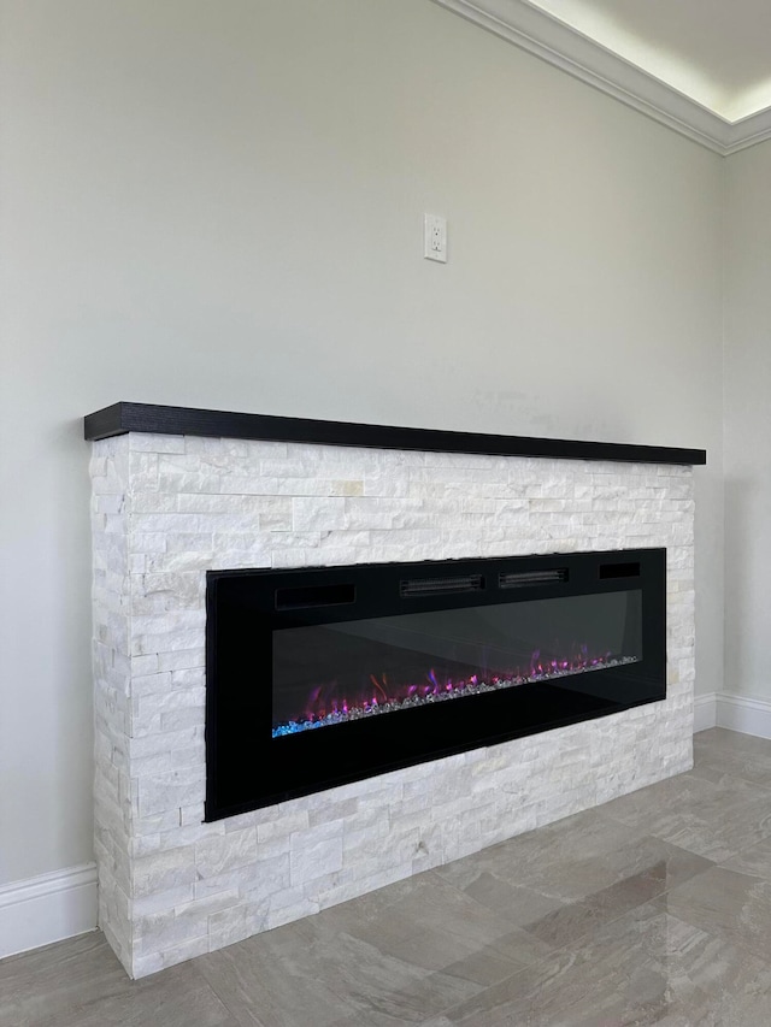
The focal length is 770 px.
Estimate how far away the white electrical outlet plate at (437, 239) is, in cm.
236.7
